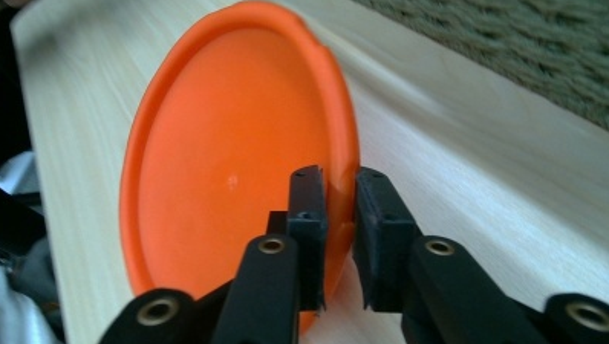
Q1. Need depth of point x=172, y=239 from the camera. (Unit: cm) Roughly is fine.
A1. 18cm

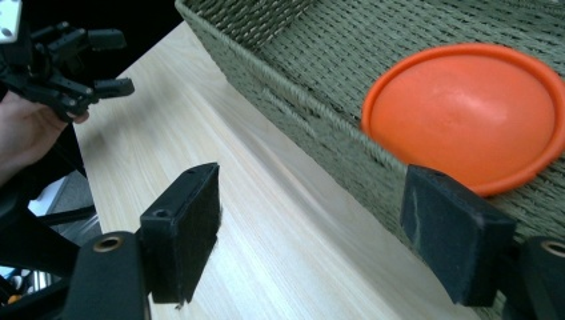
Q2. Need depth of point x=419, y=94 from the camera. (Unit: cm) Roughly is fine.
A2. 26cm

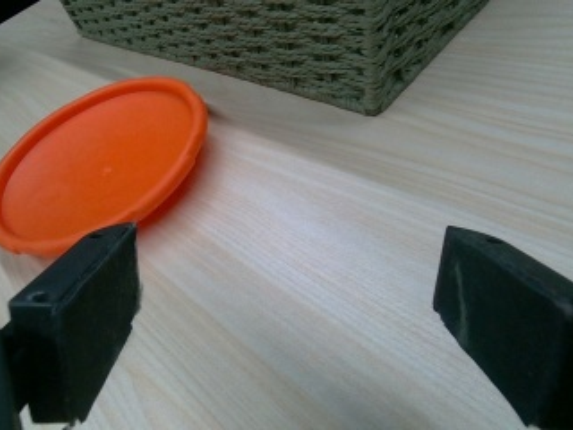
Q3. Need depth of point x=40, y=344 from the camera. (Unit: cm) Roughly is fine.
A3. 6cm

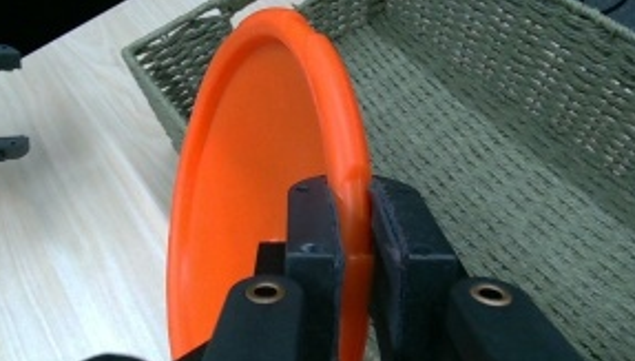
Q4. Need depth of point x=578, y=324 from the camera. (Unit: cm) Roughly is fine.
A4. 33cm

